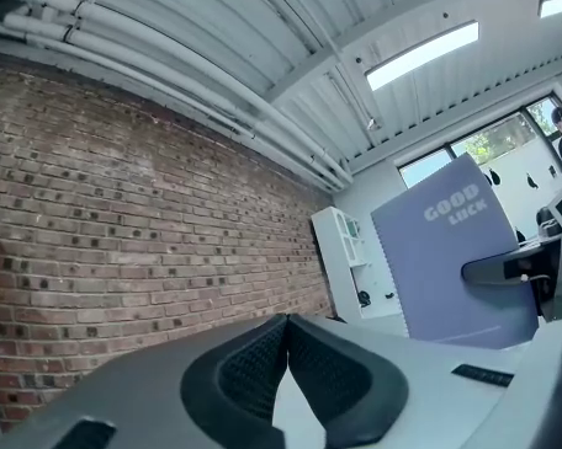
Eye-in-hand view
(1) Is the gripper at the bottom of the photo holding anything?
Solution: No, the dark fingers at the bottom don't appear to be holding anything.
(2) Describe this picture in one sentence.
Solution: A wide-angle view from a gripper camera shows a room with a brick wall, a white metal ceiling with pipes, and a purple notebook held upright on the right.
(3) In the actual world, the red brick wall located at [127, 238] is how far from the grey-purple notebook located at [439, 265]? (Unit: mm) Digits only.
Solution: 1023
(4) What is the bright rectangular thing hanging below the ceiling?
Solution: It is a ceiling light.
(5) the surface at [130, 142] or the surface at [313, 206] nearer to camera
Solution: surface at [130, 142]
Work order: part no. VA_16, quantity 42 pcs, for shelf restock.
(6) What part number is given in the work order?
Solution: The part number is VA_16.
